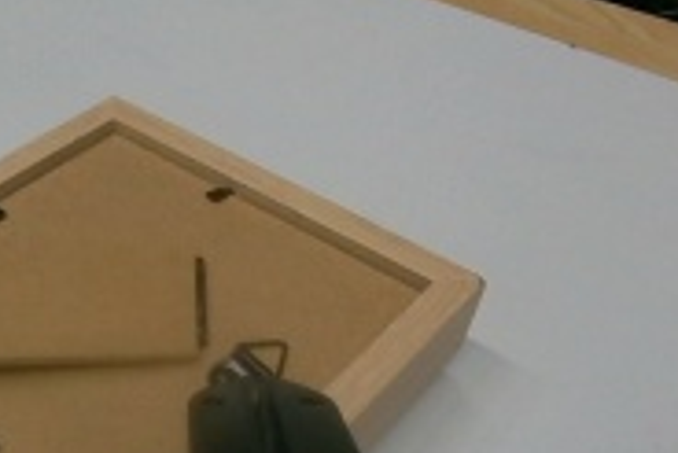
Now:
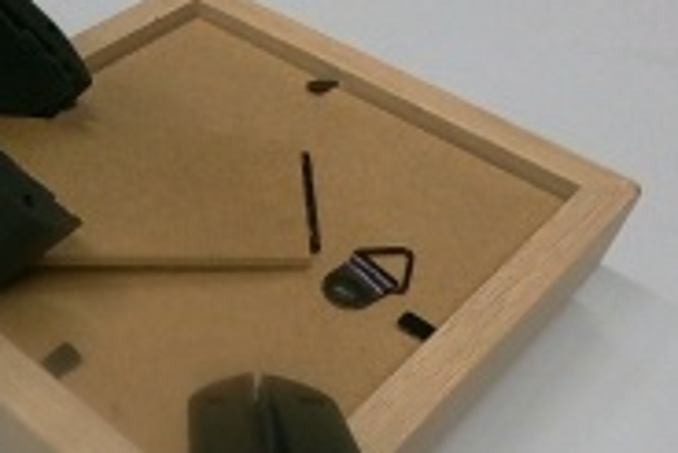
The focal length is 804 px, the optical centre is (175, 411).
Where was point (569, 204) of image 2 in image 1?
[422, 297]
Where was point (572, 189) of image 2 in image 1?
[426, 283]
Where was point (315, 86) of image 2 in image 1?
[213, 195]
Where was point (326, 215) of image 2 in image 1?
[214, 313]
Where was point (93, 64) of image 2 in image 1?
[23, 180]
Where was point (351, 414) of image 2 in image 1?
out of view
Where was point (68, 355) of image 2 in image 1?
out of view
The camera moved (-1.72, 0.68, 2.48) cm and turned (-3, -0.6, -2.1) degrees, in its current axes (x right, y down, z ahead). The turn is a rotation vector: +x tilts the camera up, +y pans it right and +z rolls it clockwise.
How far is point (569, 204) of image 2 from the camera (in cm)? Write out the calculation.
Match in image 1: (422, 297)
Lens distortion: small
Without the rotation = (422, 297) rotated by (3, 0.6, 2.1) degrees = (438, 263)
Shift in x = 438 − 569 = -131 px
Pixels from centre = 438 − 175 = 263 px
Depth = (focal length × move right − pixels from centre × move ahead) ÷ shift = (804 × (-1.72) − 263 × 2.48) ÷ (-131) = (-1382.88 − 652.24) ÷ (-131) = -2035.12 ÷ (-131) = 15.5 cm
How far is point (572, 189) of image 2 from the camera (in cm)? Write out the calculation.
Match in image 1: (426, 283)
Lens distortion: small
Without the rotation = (426, 283) rotated by (3, 0.6, 2.1) degrees = (443, 249)
Shift in x = 443 − 572 = -129 px
Pixels from centre = 443 − 175 = 268 px
Depth = (focal length × move right − pixels from centre × move ahead) ÷ shift = (804 × (-1.72) − 268 × 2.48) ÷ (-129) = (-1382.88 − 664.64) ÷ (-129) = -2047.52 ÷ (-129) = 15.9 cm
